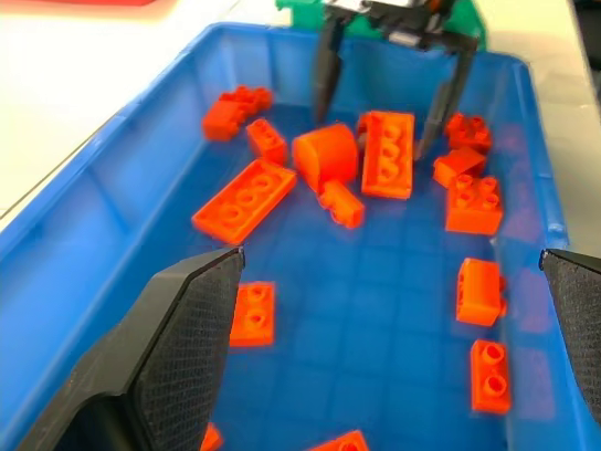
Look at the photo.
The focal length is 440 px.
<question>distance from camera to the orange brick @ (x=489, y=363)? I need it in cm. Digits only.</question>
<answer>19.3</answer>
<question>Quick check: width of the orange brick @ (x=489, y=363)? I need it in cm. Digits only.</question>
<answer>1.6</answer>
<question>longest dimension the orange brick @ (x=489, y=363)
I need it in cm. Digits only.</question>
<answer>3.0</answer>
